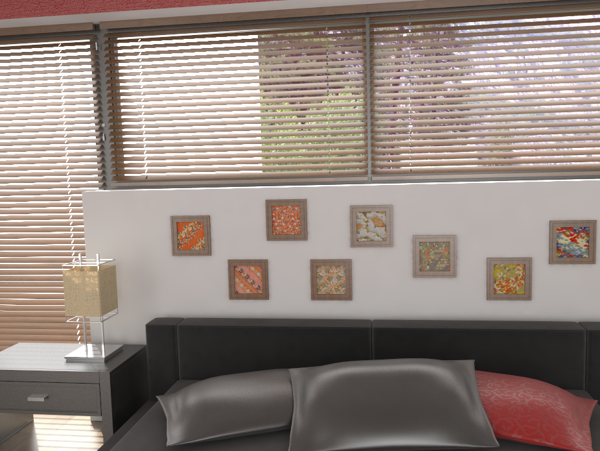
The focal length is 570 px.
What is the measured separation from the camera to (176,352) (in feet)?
9.01

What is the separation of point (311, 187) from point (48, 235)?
1.59 m

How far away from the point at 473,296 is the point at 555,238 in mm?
451

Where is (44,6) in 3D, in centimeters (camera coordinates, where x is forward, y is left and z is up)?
(297, 131, 112)

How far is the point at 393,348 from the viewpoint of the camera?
259cm

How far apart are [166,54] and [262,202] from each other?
105 cm

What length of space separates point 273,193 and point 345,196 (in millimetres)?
352

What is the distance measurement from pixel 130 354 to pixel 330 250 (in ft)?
3.54

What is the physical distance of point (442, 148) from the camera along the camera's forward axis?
9.61ft

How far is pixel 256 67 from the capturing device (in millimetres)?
3016

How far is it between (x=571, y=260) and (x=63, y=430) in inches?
103

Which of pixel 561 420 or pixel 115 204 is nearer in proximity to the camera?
pixel 561 420

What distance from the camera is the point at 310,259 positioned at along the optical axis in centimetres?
279

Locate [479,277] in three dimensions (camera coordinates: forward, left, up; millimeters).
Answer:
(2685, -839, -243)

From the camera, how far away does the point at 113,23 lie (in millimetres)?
3082

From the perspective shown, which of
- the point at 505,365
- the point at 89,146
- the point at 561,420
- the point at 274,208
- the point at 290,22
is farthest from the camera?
the point at 89,146

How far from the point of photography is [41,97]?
10.5ft

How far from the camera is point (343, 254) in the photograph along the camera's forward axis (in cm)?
277

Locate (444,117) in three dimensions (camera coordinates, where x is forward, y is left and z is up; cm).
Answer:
(296, -74, 56)

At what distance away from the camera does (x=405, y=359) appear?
221 centimetres

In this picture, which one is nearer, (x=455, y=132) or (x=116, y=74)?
(x=455, y=132)

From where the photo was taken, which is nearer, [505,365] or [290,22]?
[505,365]

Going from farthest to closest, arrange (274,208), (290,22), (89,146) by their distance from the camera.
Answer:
(89,146) → (290,22) → (274,208)
